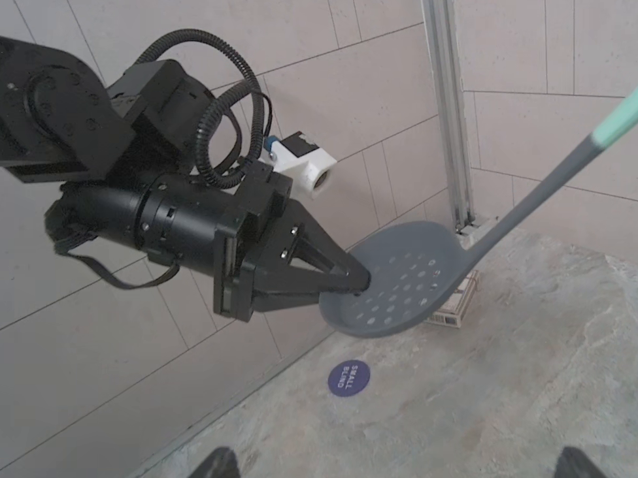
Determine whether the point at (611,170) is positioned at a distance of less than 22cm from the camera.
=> no
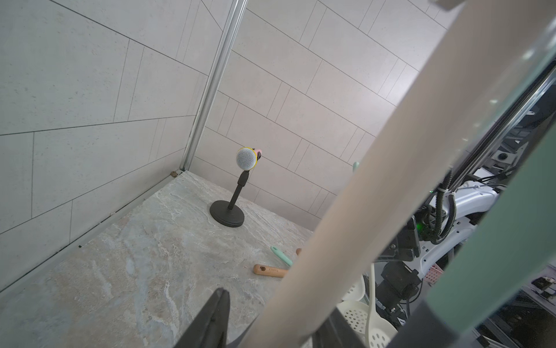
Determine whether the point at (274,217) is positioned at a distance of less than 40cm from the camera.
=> no
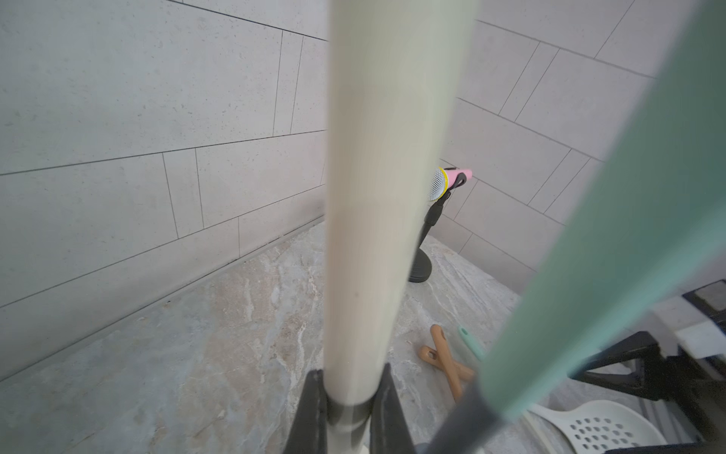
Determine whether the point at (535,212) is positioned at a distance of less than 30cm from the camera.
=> no
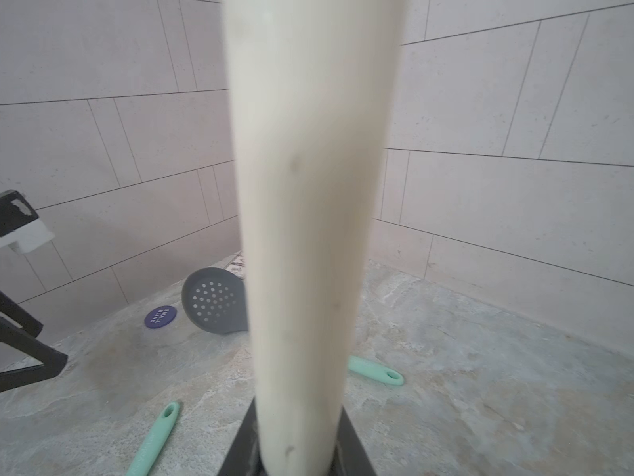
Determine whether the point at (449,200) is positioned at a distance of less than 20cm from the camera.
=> no
